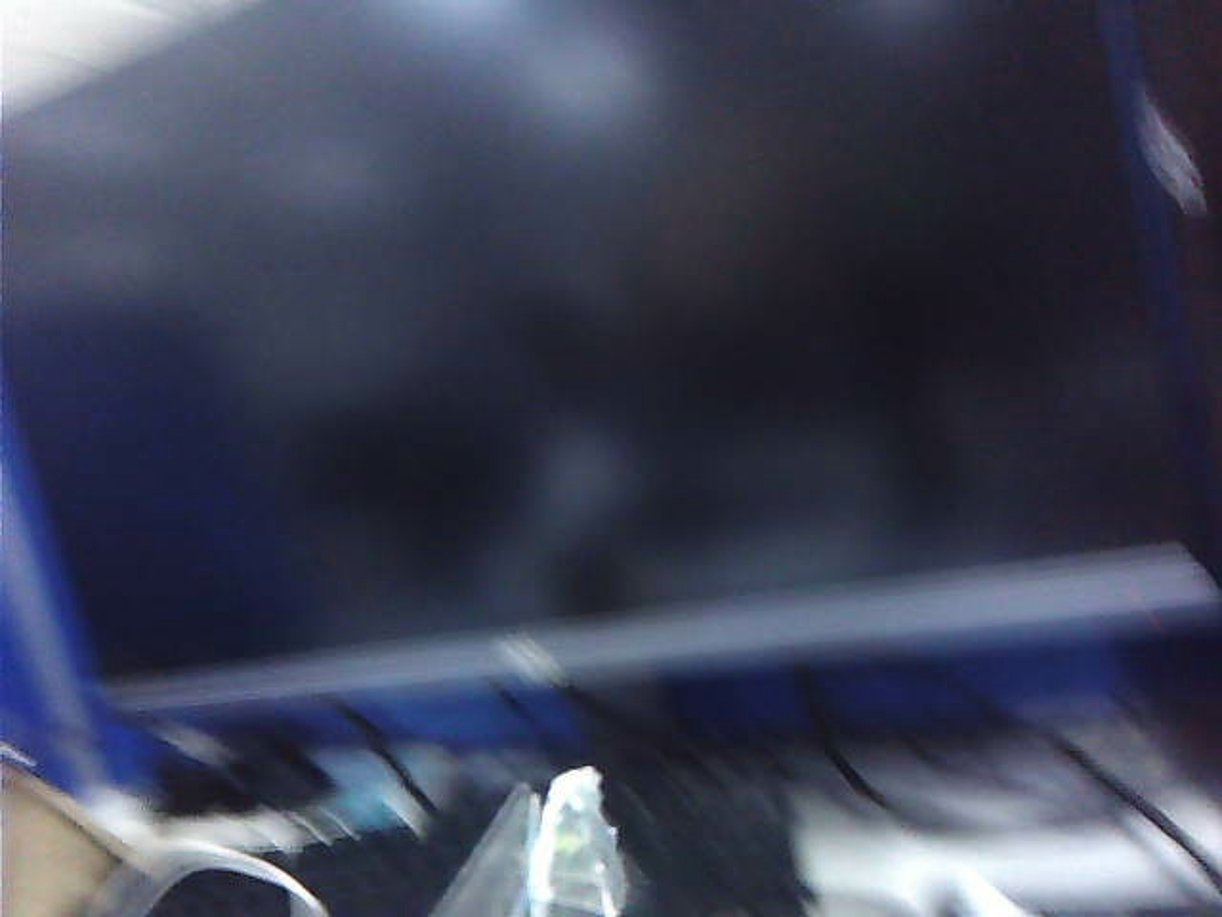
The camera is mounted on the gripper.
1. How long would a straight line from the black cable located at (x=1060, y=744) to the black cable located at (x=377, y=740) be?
The black cable located at (x=377, y=740) lies at a distance from the black cable located at (x=1060, y=744) of about 18.0 inches.
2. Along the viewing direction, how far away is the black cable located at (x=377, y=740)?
The z-distance from the camera to the black cable located at (x=377, y=740) is 25.4 inches.
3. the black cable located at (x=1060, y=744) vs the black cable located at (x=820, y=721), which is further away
Seen from the camera, of the black cable located at (x=1060, y=744) and the black cable located at (x=820, y=721) the further one is the black cable located at (x=820, y=721).
